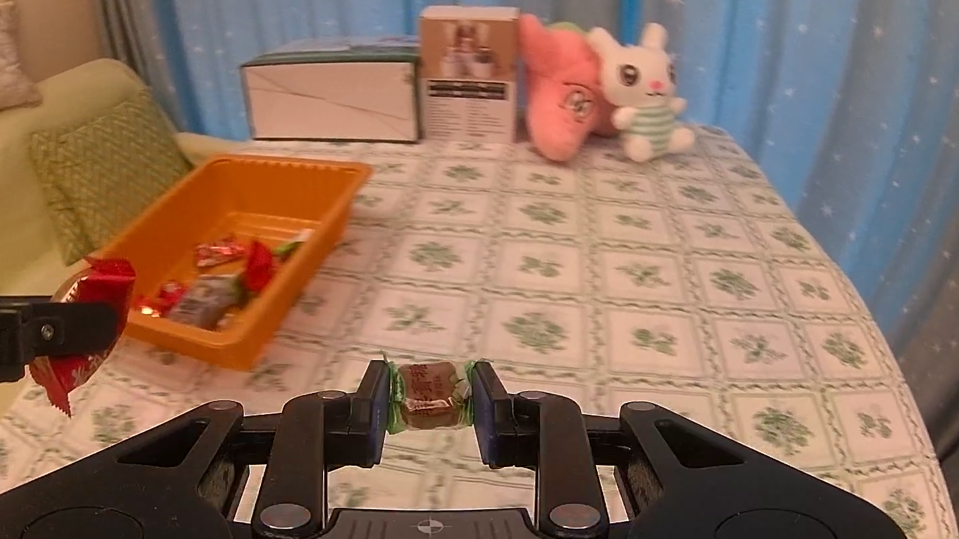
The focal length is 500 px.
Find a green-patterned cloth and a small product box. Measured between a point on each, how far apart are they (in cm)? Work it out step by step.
Green-patterned cloth: pixel (102, 169), depth ≈ 105.0 cm
Small product box: pixel (469, 47), depth ≈ 62.2 cm
Offset across the image ≈ 89.1 cm
Depth offset = 105.0 − 62.2 = 42.8 cm
Distance = √(offset across the image² + depth offset²) = √(89.1² + 42.8²) = 98.8 cm
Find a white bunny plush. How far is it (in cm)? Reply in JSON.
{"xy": [637, 83], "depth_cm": 57.6}
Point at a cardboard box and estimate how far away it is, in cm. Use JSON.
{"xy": [322, 89], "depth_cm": 67.6}
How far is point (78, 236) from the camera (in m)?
1.058
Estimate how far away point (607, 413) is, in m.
0.319
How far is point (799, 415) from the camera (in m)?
0.289
